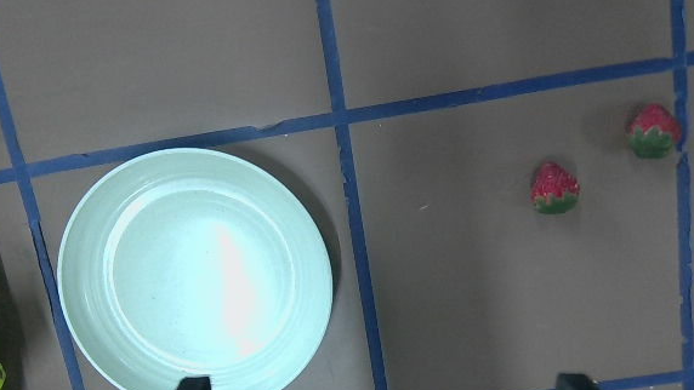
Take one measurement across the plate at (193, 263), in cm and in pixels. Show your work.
True size ≈ 19.8 cm
Edge pixels: (58, 268), (332, 291)
Apparent size = √((332 - 58)² + (291 - 268)²) = 275 px
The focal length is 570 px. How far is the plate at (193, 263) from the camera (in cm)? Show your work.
Depth = focal length × true size / apparent size = 570 × 19.8 / 275 = 41.0 cm
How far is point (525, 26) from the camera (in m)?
0.391
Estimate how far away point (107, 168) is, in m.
0.416
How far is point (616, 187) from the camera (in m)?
0.413
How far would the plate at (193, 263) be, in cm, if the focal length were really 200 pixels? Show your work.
Depth = focal length × true size / apparent size = 200 × 19.8 / 275 = 14.4 cm
